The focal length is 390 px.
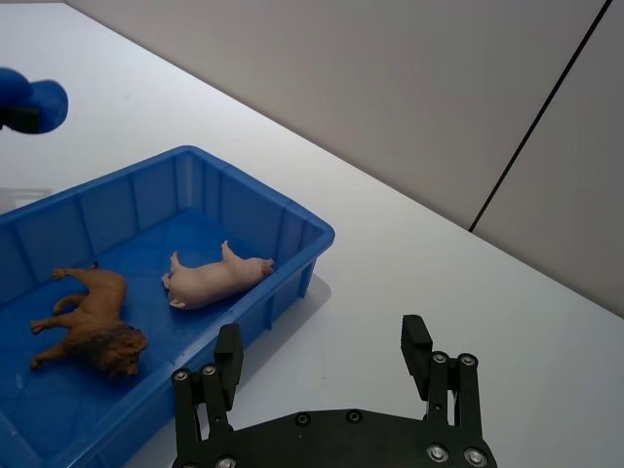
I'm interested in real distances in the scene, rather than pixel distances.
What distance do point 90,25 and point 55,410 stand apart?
29.41 inches

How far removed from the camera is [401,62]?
0.452 metres

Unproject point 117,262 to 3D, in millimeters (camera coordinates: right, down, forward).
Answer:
(-168, 25, 334)

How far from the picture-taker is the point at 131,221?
348 millimetres

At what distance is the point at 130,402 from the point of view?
0.187 m

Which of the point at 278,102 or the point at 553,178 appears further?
the point at 278,102

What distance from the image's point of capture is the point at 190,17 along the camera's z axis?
24.43 inches

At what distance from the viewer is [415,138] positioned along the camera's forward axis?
0.481 meters

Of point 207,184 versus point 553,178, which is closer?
point 207,184

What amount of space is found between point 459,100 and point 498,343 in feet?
0.862

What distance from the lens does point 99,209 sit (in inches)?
12.40

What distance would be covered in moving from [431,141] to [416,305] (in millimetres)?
213

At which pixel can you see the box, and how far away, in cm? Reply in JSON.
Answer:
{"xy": [128, 175], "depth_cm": 32.3}

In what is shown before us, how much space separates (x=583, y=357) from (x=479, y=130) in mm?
252

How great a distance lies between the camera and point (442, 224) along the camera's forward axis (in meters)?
0.474

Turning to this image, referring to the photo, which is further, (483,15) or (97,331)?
(483,15)

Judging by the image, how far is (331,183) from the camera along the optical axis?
497 millimetres

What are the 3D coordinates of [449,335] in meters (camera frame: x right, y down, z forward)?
(0.127, 0.092, 0.348)
